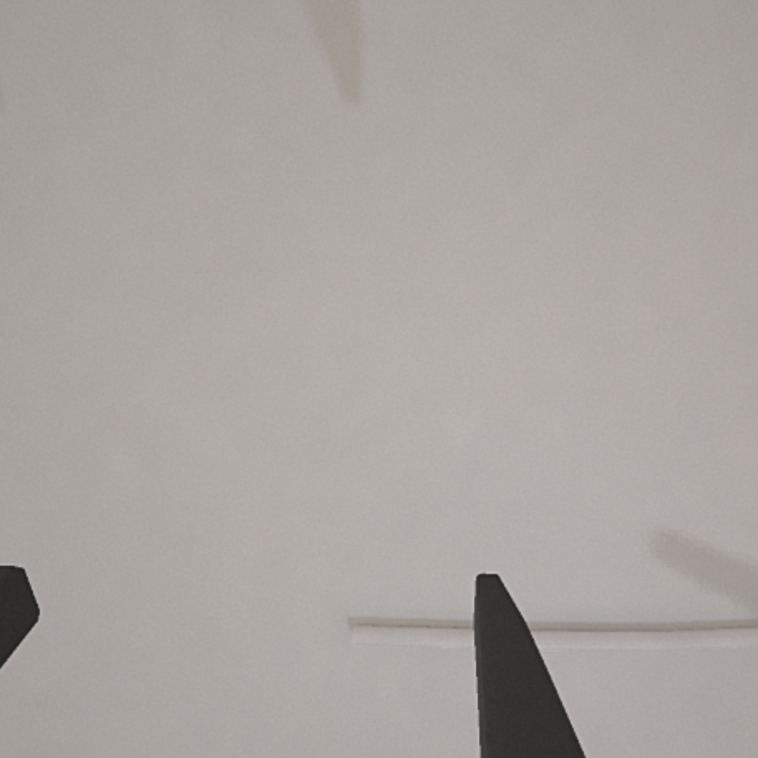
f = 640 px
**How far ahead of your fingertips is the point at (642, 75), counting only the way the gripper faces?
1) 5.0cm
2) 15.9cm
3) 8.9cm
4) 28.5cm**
3

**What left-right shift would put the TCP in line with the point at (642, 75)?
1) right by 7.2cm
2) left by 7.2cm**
1

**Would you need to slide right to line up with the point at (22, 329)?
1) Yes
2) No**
2

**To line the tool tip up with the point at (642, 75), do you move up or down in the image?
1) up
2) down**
1

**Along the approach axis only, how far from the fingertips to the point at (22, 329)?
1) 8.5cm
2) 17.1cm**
1

